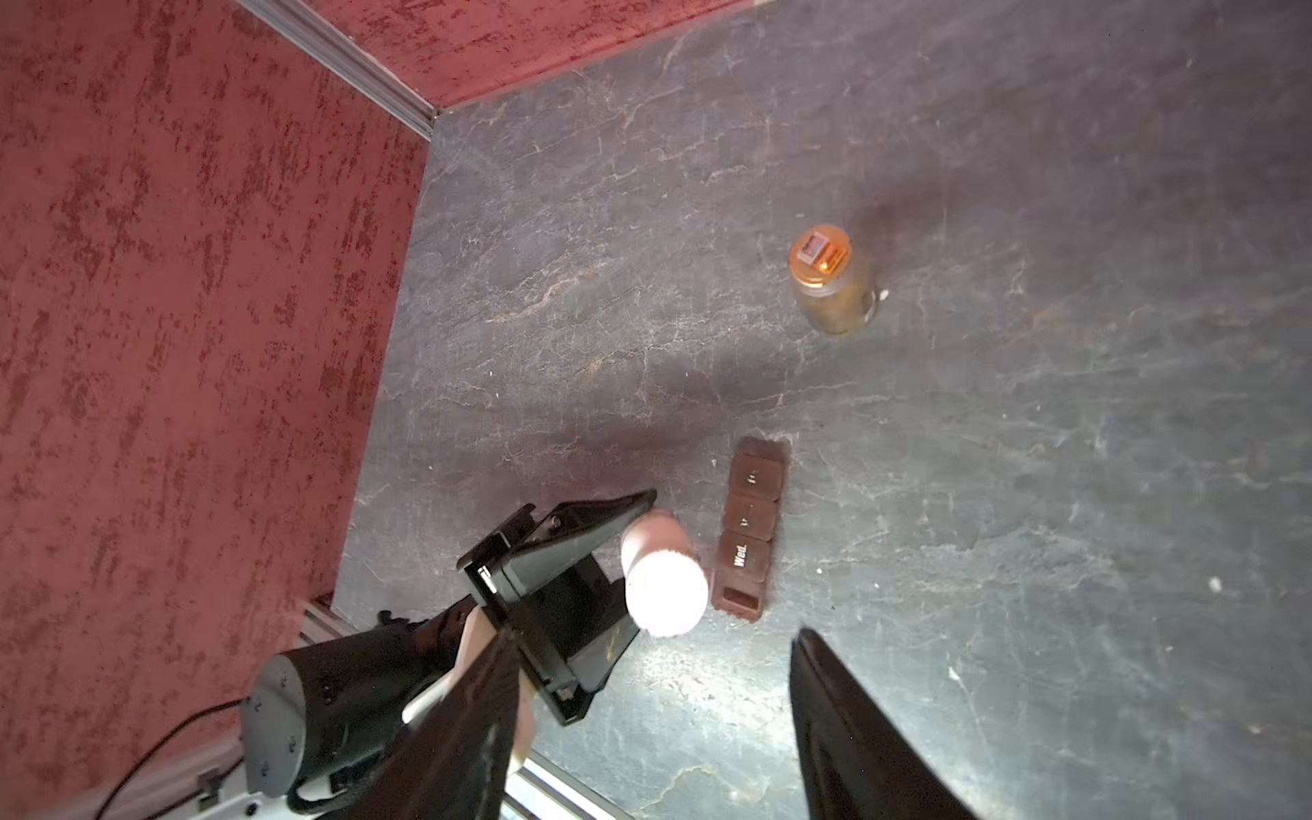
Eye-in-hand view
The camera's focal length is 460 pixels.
1. In the real world, how wide is one of the containers, in cm? Format: JSON
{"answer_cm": 4.1}
2. Which one is more in the foreground, the containers or the orange cap? Format: JSON
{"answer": "orange cap"}
